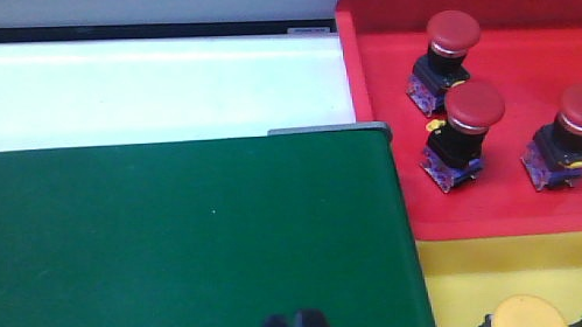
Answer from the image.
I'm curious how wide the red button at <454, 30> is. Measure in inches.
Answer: approximately 1.4 in
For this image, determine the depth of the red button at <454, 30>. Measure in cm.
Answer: approximately 40.9 cm
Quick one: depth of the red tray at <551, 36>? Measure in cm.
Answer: approximately 52.2 cm
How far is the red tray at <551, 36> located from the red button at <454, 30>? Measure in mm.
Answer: approximately 166 mm
